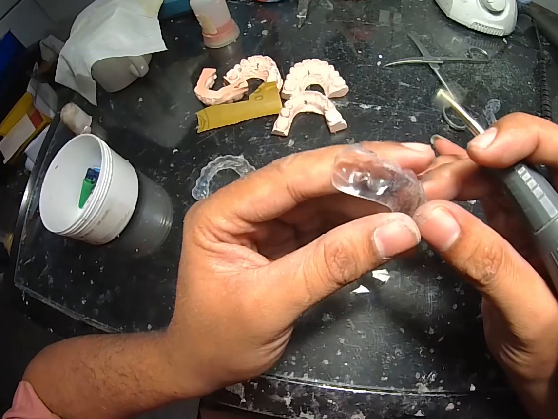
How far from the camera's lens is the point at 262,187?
0.351 feet

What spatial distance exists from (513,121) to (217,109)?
0.829ft

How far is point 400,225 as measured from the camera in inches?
3.70

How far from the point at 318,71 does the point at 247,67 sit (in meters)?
0.073

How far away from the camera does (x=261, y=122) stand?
0.884 feet

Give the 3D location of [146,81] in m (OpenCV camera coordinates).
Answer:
(-0.173, -0.166, 0.336)

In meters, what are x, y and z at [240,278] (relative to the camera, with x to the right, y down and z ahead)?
(-0.015, 0.026, 0.114)

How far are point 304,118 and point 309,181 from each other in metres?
0.181

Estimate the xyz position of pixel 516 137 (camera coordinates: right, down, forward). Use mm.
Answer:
(74, -26, 71)

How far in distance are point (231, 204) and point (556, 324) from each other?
0.453 feet

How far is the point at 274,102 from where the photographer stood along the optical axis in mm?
269

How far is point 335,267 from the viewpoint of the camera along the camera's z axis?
3.96 inches

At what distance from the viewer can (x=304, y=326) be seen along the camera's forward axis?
0.209 metres

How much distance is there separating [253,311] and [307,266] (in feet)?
0.086

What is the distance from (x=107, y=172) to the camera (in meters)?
0.222

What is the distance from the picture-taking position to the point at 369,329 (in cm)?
20.0

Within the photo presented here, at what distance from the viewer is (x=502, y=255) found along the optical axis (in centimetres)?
8.1
